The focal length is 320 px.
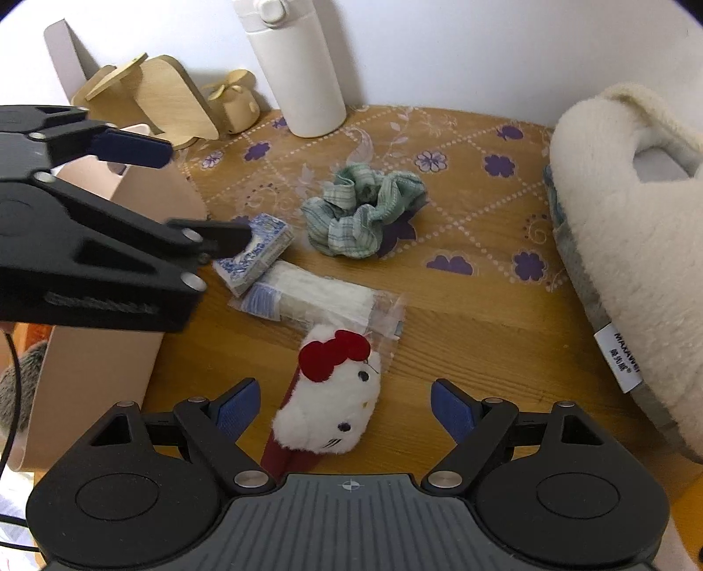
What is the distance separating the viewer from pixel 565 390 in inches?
6.71

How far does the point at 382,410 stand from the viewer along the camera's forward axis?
19.4 cm

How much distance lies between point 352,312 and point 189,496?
163mm

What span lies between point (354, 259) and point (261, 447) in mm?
147

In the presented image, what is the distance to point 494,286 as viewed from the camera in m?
0.21

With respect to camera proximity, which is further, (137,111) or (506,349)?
(137,111)

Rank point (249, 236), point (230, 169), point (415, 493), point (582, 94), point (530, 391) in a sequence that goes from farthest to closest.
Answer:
point (230, 169)
point (582, 94)
point (530, 391)
point (249, 236)
point (415, 493)

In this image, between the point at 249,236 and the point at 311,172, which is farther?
the point at 311,172

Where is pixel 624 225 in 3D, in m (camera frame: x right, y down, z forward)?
(0.138, -0.042, 0.117)

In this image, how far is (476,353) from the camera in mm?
194

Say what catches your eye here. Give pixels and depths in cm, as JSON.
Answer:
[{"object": "small blue-and-white patterned packet", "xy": [257, 253], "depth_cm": 22.3}, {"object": "pinkish container", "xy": [92, 352], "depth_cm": 16.9}, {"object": "green checked scrunchie", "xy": [365, 215], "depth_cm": 21.1}, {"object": "big fluffy cream slipper", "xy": [624, 246], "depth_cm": 11.7}, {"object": "red bow", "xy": [320, 361], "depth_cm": 16.3}, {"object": "wooden tabletop", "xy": [462, 334], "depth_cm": 20.1}]

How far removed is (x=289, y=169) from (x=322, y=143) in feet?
0.14

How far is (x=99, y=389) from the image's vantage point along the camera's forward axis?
17.6cm

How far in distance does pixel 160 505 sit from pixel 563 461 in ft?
0.27

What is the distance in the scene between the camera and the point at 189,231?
10.9cm

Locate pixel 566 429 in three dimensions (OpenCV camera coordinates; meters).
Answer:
(0.062, 0.034, 0.074)

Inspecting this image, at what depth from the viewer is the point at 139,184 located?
0.18 m

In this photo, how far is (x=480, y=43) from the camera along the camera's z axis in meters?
0.20
